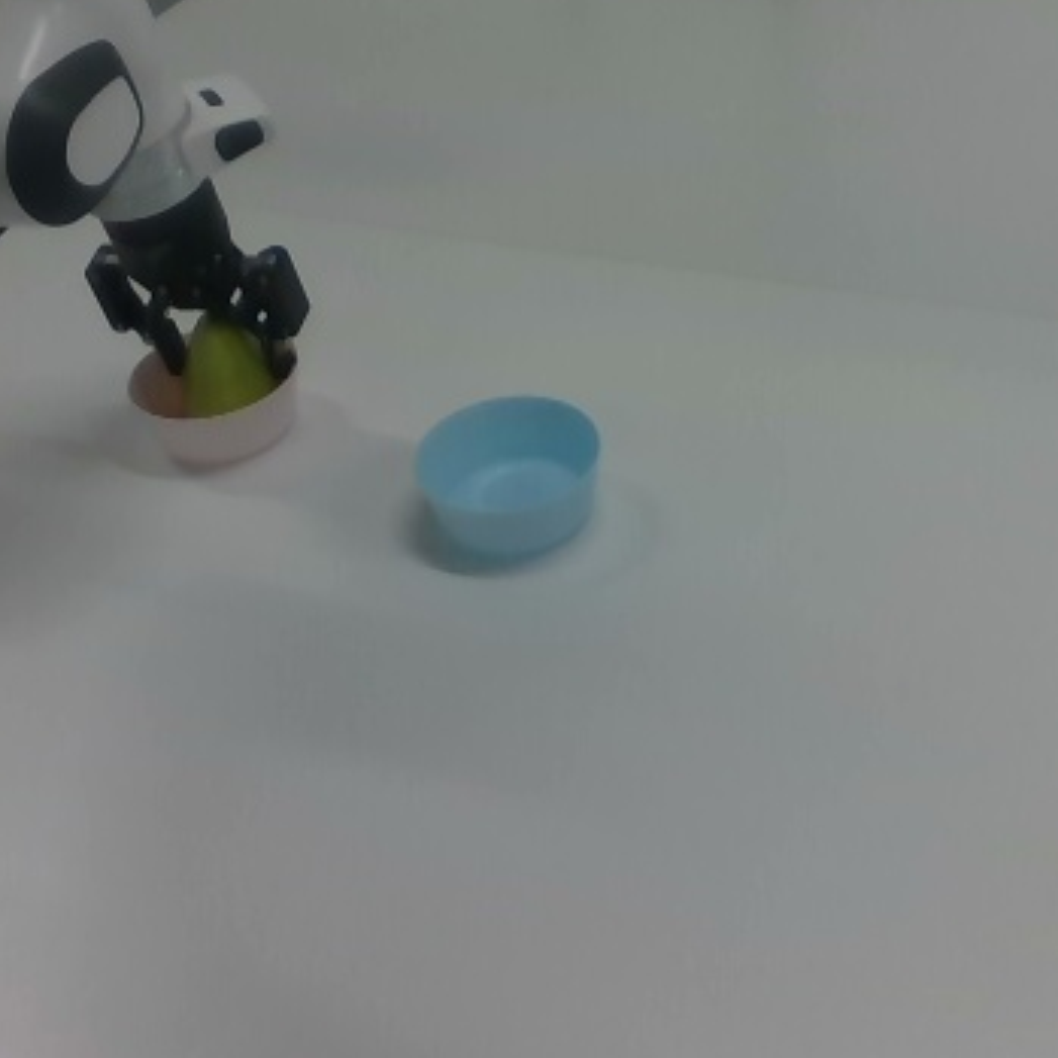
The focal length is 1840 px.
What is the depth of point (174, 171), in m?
1.134
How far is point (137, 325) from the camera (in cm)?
127.3
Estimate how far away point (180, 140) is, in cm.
112.9
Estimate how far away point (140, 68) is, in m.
1.090
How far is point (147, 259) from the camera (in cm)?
117.4
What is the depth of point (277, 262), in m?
1.205
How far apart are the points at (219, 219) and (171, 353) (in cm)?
13.5
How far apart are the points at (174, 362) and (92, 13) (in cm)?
31.5
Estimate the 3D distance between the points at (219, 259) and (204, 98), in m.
0.106
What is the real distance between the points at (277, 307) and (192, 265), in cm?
6.5
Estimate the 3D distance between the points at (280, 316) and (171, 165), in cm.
13.9
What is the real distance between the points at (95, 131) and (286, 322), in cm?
23.2
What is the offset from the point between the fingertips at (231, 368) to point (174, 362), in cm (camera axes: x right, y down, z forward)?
-4.0, -0.4, 0.0
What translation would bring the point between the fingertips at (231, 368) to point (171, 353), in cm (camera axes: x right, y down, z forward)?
-4.2, -1.1, -0.4
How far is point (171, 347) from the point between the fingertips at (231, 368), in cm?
4.5
